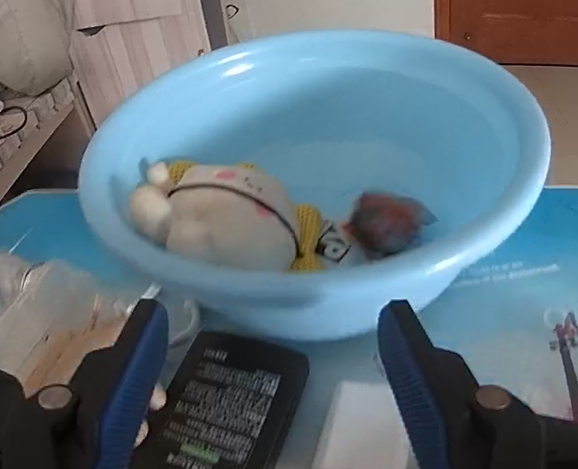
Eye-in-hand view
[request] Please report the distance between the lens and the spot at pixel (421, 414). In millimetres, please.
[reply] 84 millimetres
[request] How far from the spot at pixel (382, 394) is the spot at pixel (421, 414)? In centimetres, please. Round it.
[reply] 11 centimetres
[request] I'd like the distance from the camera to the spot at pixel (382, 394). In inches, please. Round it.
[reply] 7 inches
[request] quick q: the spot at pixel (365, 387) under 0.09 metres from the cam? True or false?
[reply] false
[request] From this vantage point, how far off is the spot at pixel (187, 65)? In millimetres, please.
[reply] 303 millimetres
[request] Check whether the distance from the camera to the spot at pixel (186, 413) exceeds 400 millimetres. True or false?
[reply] false
